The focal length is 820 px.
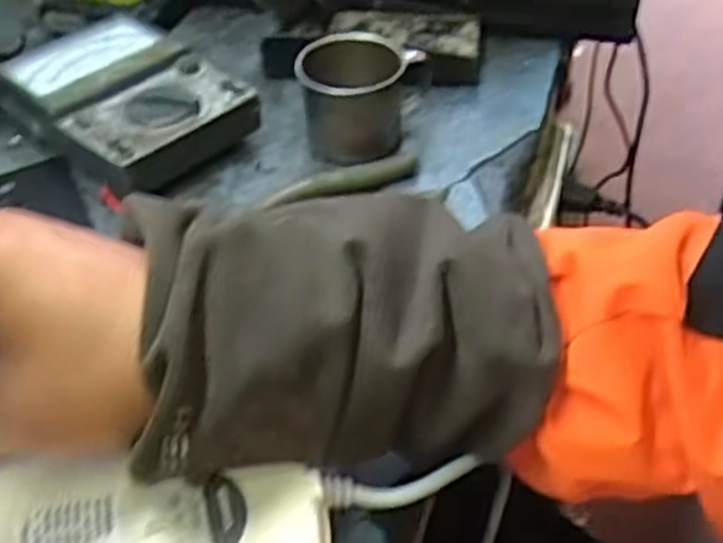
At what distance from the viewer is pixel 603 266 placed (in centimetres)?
31.1

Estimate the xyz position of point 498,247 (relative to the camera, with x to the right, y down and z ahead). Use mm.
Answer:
(52, -9, 316)

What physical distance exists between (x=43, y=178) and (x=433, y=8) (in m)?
0.325

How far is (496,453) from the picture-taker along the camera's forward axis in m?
0.317

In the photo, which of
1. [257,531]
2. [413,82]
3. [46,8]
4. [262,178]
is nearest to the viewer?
[257,531]

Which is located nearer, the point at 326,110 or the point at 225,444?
the point at 225,444

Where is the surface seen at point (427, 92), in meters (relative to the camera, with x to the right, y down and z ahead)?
(0.047, -0.130, 0.595)

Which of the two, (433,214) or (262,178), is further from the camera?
(262,178)

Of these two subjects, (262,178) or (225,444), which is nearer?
(225,444)

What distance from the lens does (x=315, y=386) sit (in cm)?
27.3

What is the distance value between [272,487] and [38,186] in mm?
342

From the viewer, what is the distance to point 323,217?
0.306 metres

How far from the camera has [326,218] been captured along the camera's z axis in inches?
12.02

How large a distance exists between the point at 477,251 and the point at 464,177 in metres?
0.234

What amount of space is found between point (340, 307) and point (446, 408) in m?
0.058

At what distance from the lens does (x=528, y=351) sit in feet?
0.952

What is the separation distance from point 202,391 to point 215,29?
50.3 cm

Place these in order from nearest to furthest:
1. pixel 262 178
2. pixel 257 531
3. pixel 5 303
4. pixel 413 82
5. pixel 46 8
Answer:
pixel 5 303 → pixel 257 531 → pixel 262 178 → pixel 413 82 → pixel 46 8

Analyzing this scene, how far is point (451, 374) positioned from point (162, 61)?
385mm

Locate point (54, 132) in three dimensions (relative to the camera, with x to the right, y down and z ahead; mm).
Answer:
(-201, -91, 530)

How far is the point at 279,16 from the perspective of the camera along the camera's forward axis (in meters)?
0.619

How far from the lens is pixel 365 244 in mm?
286

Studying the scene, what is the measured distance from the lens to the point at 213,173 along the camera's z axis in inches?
21.23
